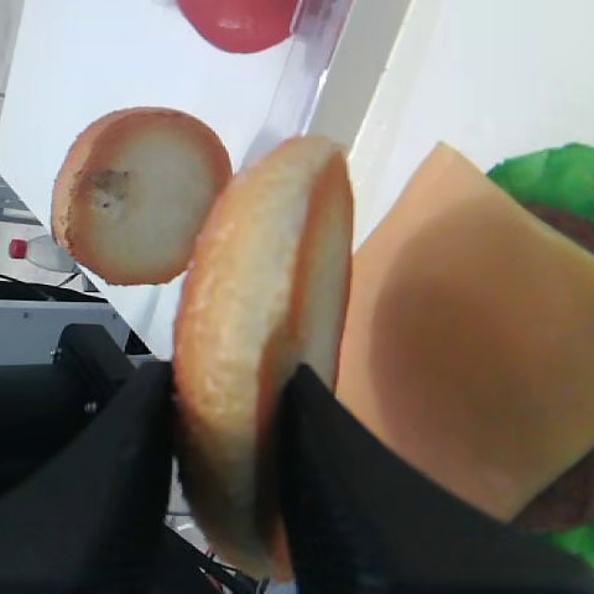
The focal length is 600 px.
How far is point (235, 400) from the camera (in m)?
0.09
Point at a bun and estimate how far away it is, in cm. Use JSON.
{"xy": [141, 178], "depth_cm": 29.2}
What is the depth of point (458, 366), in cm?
16.5
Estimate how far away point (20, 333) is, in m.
0.91
